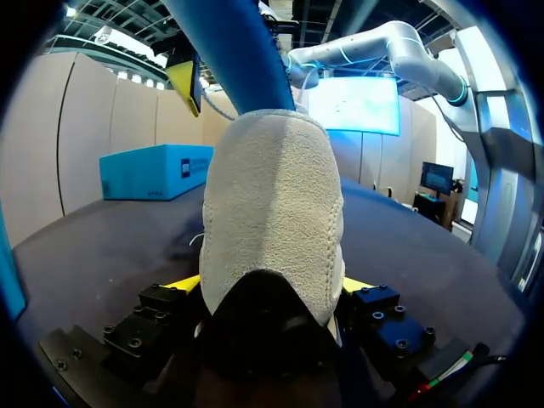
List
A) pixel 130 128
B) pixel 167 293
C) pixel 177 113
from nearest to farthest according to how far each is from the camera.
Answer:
pixel 167 293, pixel 130 128, pixel 177 113

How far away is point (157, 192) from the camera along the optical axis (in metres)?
0.390

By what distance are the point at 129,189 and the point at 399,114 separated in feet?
6.838

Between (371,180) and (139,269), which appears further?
(371,180)

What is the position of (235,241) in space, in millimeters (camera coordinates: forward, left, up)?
(79, 16, -15)

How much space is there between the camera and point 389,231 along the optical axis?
25.7 cm

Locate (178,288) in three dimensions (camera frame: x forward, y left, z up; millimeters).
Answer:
(85, 51, -45)

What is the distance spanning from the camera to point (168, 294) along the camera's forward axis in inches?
2.81

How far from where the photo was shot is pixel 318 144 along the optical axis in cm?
8.8

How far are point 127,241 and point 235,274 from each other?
0.223 meters

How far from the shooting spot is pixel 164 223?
271mm

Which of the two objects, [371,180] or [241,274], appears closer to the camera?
[241,274]

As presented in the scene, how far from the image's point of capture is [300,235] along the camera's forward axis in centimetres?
7.8

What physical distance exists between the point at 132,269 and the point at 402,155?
2.657 m

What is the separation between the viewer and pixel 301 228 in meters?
0.079

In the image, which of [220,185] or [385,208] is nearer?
[220,185]

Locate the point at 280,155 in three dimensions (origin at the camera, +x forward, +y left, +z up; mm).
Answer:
(83, -5, 25)

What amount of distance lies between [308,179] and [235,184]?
3.5 cm

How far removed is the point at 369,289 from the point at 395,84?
2.113 metres

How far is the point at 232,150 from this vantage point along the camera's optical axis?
0.288ft

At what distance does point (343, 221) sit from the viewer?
0.998 feet

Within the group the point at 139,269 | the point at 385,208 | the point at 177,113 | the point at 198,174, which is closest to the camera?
the point at 139,269

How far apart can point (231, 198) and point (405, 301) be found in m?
0.167
